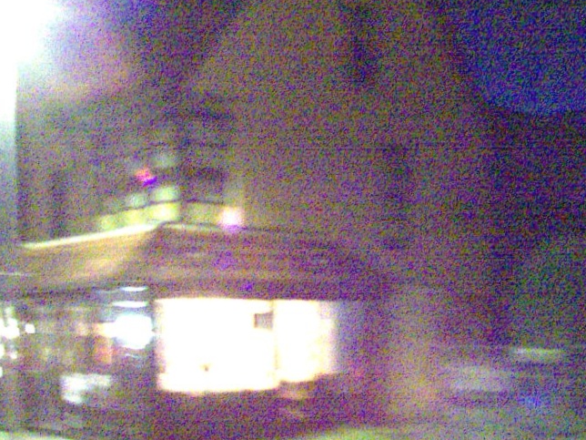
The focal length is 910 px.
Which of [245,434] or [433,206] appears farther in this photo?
[433,206]

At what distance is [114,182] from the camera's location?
20790 mm

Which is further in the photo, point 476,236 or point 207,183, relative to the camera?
point 476,236

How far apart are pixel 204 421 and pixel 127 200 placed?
5.83 m

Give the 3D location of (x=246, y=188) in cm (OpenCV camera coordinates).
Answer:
(-88, -56, 1733)

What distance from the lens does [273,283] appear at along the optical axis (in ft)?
49.5

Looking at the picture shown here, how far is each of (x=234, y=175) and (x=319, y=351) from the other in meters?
3.76

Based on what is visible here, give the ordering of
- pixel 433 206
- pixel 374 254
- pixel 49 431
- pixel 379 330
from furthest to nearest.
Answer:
pixel 433 206 > pixel 374 254 > pixel 379 330 > pixel 49 431

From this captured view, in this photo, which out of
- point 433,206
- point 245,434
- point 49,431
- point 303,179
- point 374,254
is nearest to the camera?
point 245,434

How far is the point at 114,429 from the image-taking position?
45.2 feet

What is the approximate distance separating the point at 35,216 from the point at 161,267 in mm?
10737

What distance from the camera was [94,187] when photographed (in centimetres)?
2170

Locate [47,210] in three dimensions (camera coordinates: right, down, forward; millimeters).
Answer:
(-6177, -196, 23216)

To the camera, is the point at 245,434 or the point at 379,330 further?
the point at 379,330

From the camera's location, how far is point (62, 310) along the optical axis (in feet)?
49.9

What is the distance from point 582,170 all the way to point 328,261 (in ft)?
83.2

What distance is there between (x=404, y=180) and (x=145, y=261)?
8.34 meters

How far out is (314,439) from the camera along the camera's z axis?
15185mm

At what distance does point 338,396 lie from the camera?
15.7 m

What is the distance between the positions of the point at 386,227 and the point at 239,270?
620 cm

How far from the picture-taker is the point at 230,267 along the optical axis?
14.9m

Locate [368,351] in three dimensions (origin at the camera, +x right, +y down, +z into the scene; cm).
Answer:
(136, 232, 1639)

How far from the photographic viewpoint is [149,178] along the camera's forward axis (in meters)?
17.2
